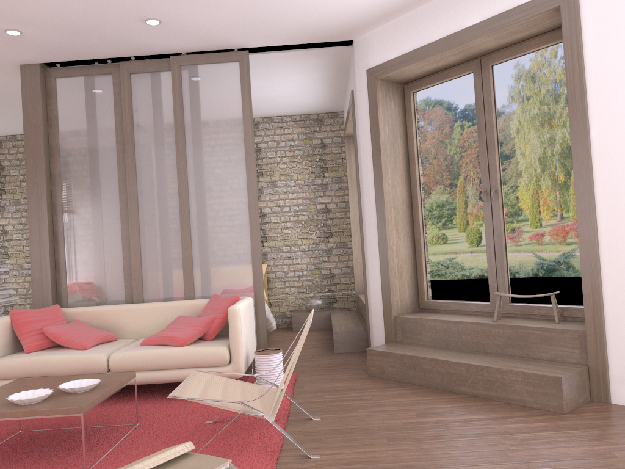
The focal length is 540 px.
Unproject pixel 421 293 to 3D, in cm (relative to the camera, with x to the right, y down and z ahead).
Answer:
(107, 58, 533)

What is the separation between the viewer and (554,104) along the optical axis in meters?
4.26

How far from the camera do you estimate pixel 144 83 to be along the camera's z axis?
556 cm

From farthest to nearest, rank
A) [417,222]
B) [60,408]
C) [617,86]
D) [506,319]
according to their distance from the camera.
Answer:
[417,222] → [506,319] → [617,86] → [60,408]

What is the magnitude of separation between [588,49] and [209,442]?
3599 mm

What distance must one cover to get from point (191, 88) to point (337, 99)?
8.81ft

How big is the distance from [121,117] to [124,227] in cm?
114

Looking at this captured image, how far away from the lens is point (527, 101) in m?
4.43

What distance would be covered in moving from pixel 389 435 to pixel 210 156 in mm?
3320

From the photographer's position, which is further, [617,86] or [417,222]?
[417,222]

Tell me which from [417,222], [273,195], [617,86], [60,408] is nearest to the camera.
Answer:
[60,408]

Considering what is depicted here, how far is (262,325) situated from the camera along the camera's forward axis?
5413 mm

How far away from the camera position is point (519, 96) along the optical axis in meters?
4.48

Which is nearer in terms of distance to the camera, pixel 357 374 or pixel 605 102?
pixel 605 102

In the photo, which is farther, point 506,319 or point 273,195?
point 273,195

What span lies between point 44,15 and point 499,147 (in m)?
3.96

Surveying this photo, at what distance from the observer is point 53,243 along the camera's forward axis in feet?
18.2

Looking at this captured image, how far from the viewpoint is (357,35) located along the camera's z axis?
17.5ft

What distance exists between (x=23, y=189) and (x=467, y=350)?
713 centimetres

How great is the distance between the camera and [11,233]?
837 centimetres

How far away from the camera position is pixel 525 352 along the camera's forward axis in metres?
4.12

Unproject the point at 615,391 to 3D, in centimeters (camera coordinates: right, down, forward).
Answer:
(203, 105, 363)

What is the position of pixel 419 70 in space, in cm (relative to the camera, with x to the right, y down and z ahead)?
(100, -152, 504)
